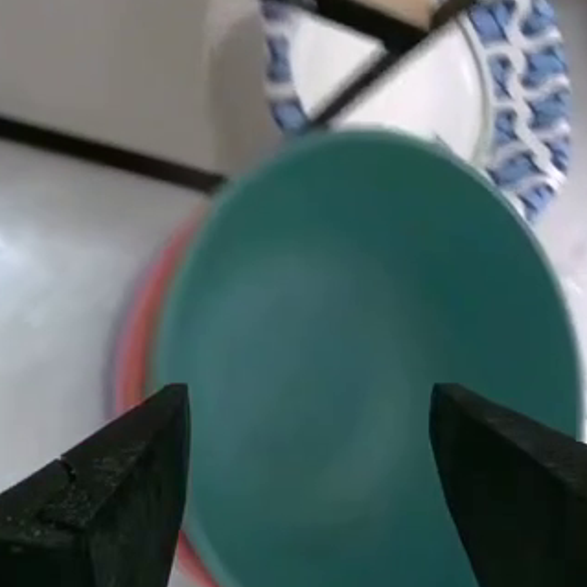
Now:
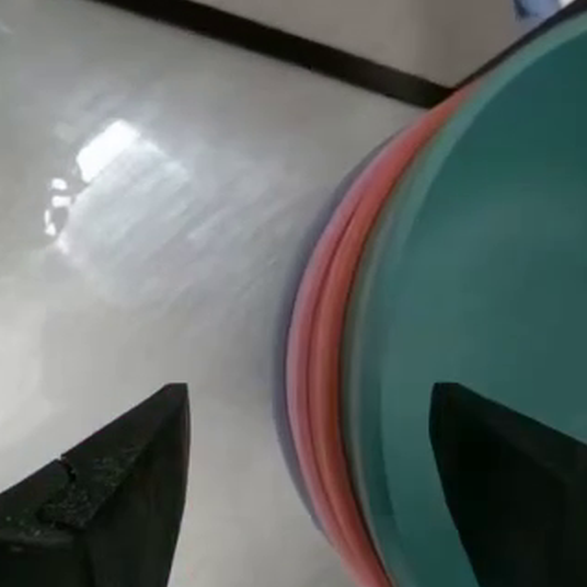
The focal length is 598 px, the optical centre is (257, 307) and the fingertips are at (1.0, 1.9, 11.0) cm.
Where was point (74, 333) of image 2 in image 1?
out of view
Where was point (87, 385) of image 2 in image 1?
out of view
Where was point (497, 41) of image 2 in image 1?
[271, 141]
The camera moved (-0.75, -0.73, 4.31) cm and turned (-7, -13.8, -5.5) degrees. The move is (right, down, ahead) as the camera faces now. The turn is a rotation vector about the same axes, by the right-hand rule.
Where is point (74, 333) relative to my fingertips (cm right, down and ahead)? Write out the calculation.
Match in image 1: out of view, so can't triangulate
Depth ≈ 22.6 cm
Right of the camera = (x − centre x) × depth ÷ focal length = (74 − 257) × 22.6 ÷ 598 = -6.9 cm
Down from the camera = (y − centre y) × depth ÷ focal length = (333 − 307) × 22.6 ÷ 598 = 1.0 cm
From the fingertips = (right, down, depth) − fingertips = (-6.9, 1.0, 22.6) − (1.0, 1.9, 11.0) = (-7.9, -0.9, 11.6) cm
If I closed now, would that point be between the fingertips? no
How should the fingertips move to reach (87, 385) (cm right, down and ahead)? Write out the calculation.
Match in image 1: out of view, so can't triangulate
Depth ≈ 22.7 cm
Right of the camera = (x − centre x) × depth ÷ focal length = (87 − 257) × 22.7 ÷ 598 = -6.5 cm
Down from the camera = (y − centre y) × depth ÷ focal length = (385 − 307) × 22.7 ÷ 598 = 3.0 cm
From the fingertips = (right, down, depth) − fingertips = (-6.5, 3.0, 22.7) − (1.0, 1.9, 11.0) = (-7.5, 1.1, 11.7) cm
If I closed now, would that point be between the fingertips? no
